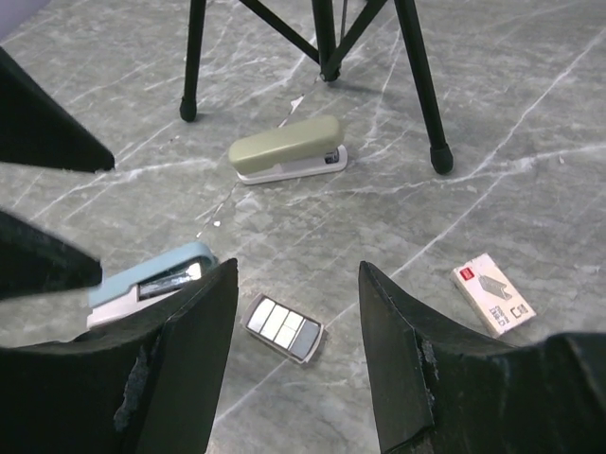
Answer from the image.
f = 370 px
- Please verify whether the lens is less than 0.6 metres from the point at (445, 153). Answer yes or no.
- Yes
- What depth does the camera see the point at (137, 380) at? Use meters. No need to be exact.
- 0.06 metres
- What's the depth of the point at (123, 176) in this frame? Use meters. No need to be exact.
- 0.39 metres
